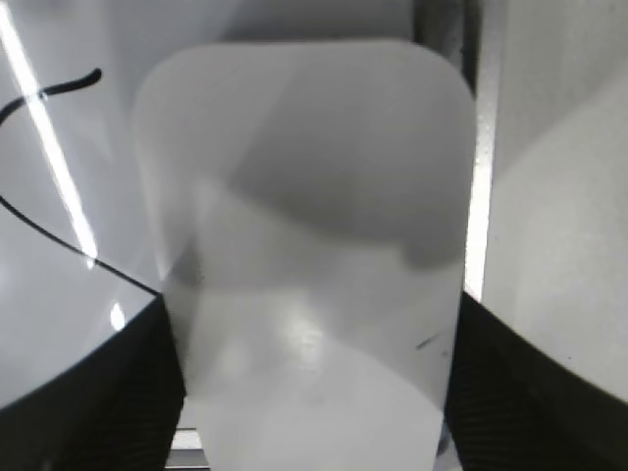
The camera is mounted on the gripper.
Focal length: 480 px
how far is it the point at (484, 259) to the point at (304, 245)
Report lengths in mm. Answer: The actual distance between the point at (484, 259) and the point at (304, 245) is close to 66 mm.
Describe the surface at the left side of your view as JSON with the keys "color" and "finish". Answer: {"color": "grey", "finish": "shiny"}
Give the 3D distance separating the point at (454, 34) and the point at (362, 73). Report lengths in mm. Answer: The distance of the point at (454, 34) from the point at (362, 73) is about 36 mm.
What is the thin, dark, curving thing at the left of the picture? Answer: A cable or cord
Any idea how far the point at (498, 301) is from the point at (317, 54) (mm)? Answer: From the point at (498, 301) to the point at (317, 54) it is 101 mm.
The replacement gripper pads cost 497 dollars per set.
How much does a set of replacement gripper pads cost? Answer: 497 dollars
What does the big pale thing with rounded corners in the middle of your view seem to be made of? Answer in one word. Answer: Plastic
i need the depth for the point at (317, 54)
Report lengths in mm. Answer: Relative to the camera, the point at (317, 54) sits at a depth of 76 mm.
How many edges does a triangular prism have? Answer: Nine edges
